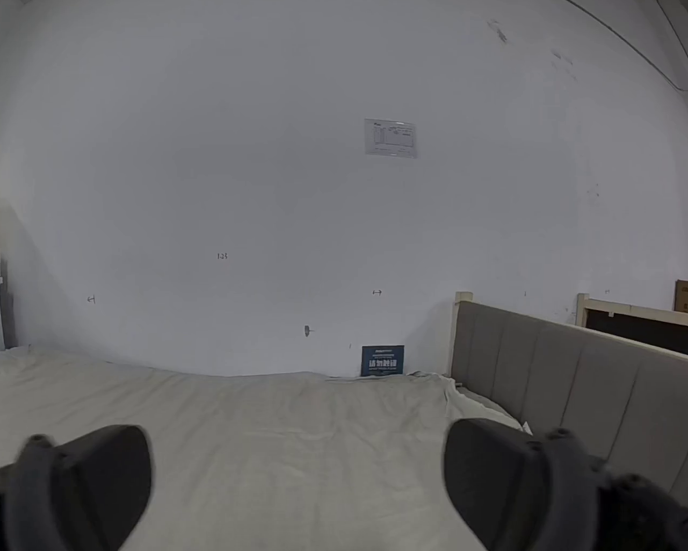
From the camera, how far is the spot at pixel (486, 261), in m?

Somewhere near 1.269 m.

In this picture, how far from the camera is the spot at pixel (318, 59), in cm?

The spot at pixel (318, 59) sits about 113.9 cm away.

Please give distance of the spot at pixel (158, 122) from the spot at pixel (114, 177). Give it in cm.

That's roughly 31.5 cm.

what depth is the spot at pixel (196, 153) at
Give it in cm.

That's 108.9 cm.

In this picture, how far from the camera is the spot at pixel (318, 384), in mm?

I'd estimate 1054 mm.

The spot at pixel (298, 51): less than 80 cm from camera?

No

